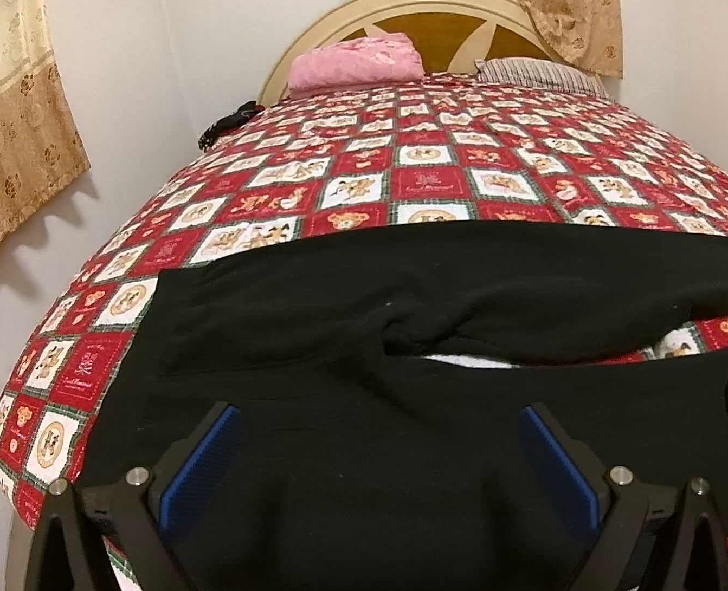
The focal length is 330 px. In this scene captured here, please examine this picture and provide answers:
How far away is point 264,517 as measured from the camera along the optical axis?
14.0 cm

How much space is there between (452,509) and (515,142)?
579 mm

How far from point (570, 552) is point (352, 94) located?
4.464 ft

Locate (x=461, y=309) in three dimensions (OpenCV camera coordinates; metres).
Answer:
(0.064, 0.009, 0.213)

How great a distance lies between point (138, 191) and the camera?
1355 millimetres

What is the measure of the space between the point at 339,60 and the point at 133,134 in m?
1.091

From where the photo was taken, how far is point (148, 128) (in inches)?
52.91

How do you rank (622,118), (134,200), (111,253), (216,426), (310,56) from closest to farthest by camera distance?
(216,426), (111,253), (622,118), (310,56), (134,200)

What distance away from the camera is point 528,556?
0.104 metres

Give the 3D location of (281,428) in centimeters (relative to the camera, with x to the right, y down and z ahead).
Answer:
(-4.8, 7.6, 17.6)

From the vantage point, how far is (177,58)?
1405 millimetres

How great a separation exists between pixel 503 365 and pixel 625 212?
30.0 cm

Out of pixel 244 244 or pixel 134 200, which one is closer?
pixel 244 244

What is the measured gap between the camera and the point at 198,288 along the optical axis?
299 mm

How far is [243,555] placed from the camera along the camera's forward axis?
12.4 cm

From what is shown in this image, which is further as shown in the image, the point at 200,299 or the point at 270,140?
the point at 270,140

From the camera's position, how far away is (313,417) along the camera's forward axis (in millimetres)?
179

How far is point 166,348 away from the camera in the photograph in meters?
0.237

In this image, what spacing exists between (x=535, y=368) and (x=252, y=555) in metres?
0.189

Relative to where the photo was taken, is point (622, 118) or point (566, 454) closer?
point (566, 454)

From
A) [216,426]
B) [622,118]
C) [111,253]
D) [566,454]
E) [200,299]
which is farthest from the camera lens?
[622,118]

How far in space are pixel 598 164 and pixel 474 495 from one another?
0.537m

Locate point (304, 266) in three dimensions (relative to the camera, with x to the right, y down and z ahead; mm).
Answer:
(-52, -26, 288)
